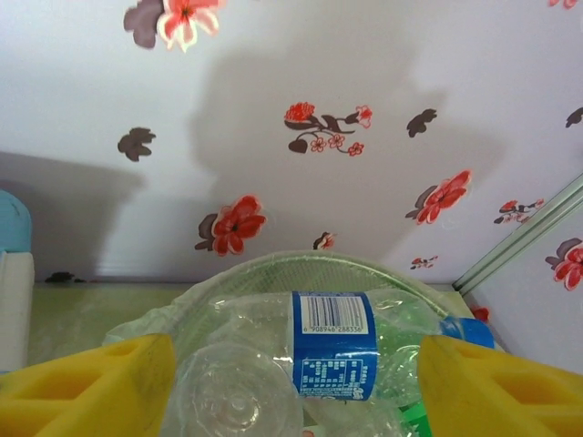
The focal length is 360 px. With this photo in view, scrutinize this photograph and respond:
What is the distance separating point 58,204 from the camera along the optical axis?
1.261ft

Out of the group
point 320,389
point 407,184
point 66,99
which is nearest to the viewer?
point 320,389

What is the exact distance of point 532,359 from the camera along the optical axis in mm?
711

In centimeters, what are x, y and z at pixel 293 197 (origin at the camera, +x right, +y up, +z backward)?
(0.3, 2.8, -48.0)

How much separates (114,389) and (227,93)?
1.064 ft

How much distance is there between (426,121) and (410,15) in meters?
0.140

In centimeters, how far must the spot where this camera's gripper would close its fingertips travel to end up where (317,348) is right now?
8.5

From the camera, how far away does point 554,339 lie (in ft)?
2.232

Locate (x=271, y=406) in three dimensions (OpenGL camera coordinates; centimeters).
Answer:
(-1.0, -8.9, -16.8)

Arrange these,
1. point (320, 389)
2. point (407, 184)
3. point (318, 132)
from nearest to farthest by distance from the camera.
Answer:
point (320, 389) → point (318, 132) → point (407, 184)

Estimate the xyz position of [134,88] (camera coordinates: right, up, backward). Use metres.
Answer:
(-0.142, 0.117, -0.321)

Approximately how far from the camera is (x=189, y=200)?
1.423ft

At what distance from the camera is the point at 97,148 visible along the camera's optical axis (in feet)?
1.154

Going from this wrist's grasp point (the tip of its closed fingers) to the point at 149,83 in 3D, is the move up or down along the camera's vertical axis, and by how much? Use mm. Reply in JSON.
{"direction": "up", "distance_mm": 152}

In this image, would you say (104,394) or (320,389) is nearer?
(104,394)

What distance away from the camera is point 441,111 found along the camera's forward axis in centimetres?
44.3

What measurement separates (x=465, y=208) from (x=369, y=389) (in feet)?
1.717

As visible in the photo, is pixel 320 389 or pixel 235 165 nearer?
pixel 320 389

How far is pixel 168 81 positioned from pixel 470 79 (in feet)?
1.116

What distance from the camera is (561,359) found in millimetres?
667

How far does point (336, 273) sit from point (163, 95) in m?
0.229

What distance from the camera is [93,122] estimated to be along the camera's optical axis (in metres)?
0.332

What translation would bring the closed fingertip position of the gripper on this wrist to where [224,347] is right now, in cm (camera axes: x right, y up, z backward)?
(-3.4, -3.3, -7.8)

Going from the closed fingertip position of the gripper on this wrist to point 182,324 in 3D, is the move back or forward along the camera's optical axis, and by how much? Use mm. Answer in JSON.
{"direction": "forward", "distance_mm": 80}

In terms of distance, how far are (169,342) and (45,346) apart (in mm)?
402

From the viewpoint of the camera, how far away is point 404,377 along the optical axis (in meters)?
0.187

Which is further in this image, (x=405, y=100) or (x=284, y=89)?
(x=405, y=100)
